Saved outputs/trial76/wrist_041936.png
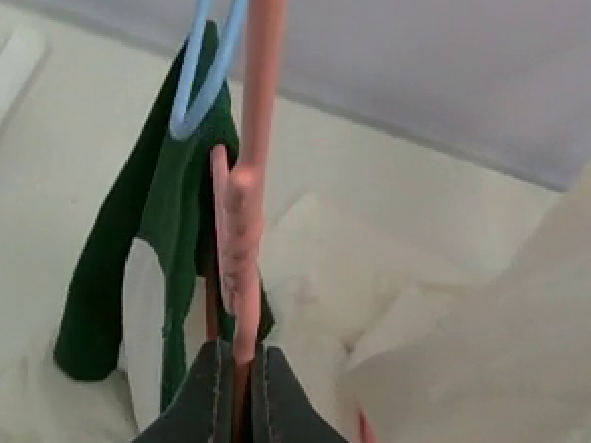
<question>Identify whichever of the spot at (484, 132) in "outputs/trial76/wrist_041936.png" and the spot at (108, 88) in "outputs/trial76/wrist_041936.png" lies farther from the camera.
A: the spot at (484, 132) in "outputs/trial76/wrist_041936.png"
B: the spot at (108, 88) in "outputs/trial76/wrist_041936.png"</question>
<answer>A: the spot at (484, 132) in "outputs/trial76/wrist_041936.png"</answer>
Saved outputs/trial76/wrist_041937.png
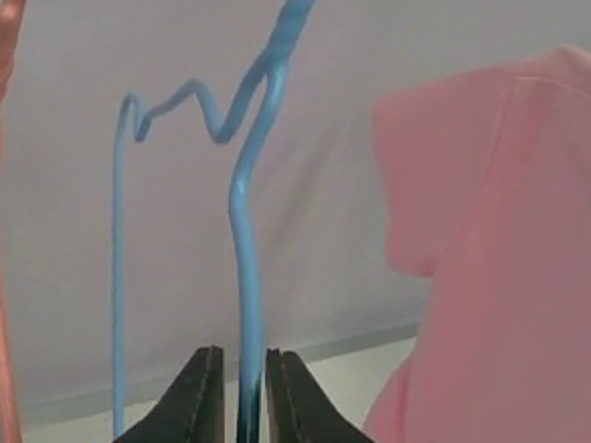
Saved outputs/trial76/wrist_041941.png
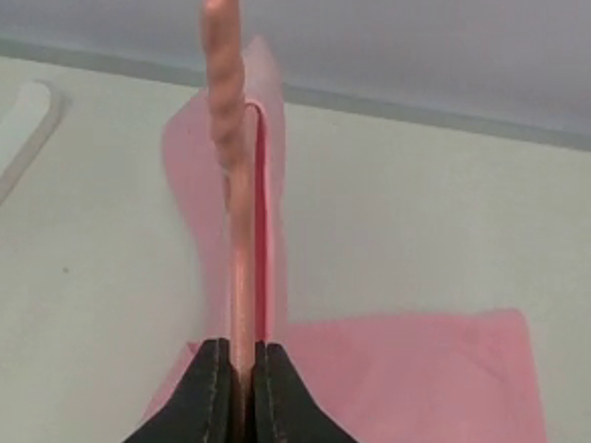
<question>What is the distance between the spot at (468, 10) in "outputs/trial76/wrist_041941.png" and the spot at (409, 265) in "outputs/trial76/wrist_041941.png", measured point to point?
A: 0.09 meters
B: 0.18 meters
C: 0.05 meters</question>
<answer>B: 0.18 meters</answer>
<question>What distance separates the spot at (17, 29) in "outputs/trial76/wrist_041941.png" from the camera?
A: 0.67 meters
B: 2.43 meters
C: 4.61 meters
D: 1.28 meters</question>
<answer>A: 0.67 meters</answer>
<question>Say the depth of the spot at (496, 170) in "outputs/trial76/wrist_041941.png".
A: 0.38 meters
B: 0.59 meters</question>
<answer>B: 0.59 meters</answer>
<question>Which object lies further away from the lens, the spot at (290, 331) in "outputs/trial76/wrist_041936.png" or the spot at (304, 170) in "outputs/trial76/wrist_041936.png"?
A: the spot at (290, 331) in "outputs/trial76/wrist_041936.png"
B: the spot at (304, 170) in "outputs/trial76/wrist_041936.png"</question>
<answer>B: the spot at (304, 170) in "outputs/trial76/wrist_041936.png"</answer>
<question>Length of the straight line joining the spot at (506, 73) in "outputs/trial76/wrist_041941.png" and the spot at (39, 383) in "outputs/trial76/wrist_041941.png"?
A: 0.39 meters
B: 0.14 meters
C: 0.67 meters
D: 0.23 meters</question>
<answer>A: 0.39 meters</answer>
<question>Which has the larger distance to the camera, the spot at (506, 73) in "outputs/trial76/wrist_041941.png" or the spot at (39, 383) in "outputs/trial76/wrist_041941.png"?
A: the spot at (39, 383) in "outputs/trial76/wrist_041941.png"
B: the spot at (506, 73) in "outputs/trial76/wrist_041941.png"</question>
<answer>B: the spot at (506, 73) in "outputs/trial76/wrist_041941.png"</answer>
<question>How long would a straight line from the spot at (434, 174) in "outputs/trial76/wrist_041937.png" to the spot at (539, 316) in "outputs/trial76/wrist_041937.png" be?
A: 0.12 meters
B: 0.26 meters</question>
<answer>A: 0.12 meters</answer>
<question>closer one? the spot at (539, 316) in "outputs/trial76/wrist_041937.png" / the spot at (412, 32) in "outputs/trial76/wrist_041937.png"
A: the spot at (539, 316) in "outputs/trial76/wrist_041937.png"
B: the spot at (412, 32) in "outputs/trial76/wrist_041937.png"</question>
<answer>A: the spot at (539, 316) in "outputs/trial76/wrist_041937.png"</answer>
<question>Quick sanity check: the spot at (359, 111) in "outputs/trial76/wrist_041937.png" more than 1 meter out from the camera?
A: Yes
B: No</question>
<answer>B: No</answer>
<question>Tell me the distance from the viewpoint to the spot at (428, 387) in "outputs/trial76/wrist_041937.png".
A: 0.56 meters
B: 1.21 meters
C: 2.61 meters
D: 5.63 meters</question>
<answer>A: 0.56 meters</answer>
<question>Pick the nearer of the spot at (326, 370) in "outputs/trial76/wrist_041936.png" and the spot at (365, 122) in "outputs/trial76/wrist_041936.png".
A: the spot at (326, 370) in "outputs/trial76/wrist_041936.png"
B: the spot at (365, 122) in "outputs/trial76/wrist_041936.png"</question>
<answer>A: the spot at (326, 370) in "outputs/trial76/wrist_041936.png"</answer>
